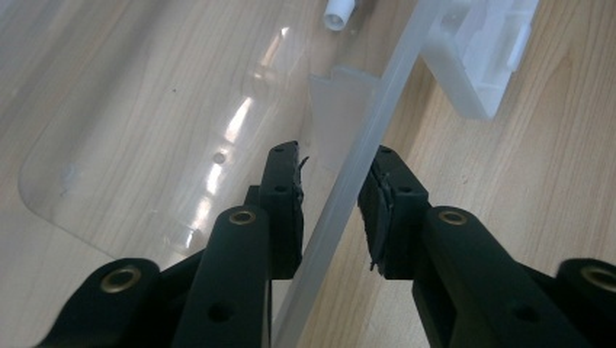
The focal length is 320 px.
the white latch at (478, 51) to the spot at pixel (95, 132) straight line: 202 millimeters
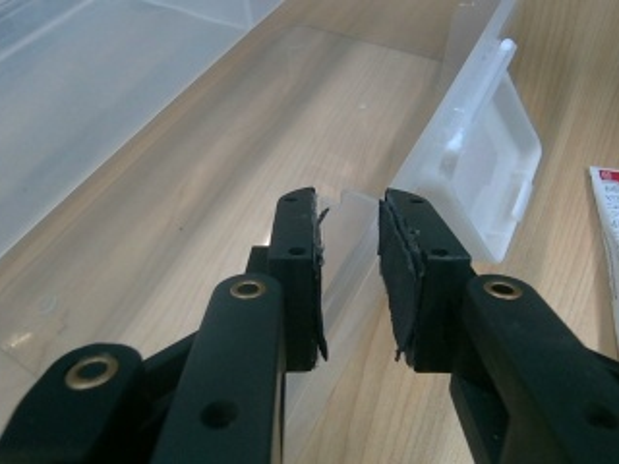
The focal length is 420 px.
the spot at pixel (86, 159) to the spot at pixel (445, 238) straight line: 257 millimeters
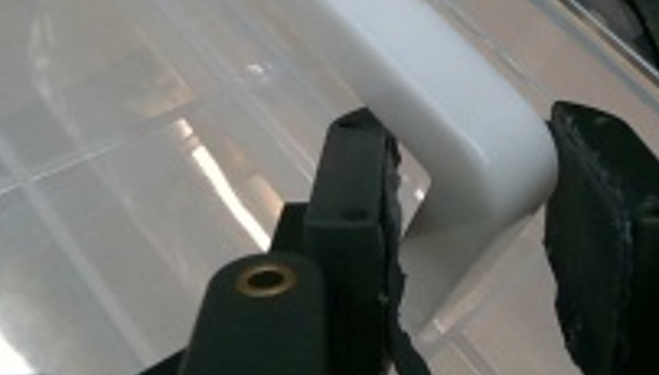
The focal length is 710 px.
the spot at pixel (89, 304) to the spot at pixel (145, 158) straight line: 71 millimeters
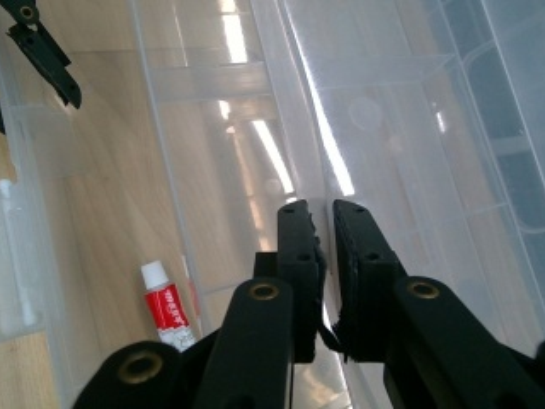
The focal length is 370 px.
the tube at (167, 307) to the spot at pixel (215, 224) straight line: 70 millimeters
